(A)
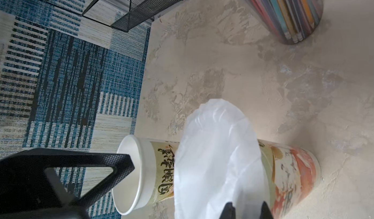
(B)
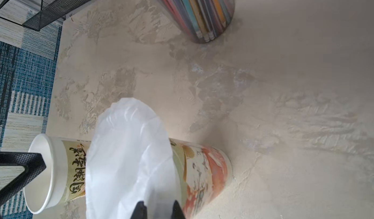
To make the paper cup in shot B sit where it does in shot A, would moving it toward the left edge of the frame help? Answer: No
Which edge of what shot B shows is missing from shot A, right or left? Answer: Right
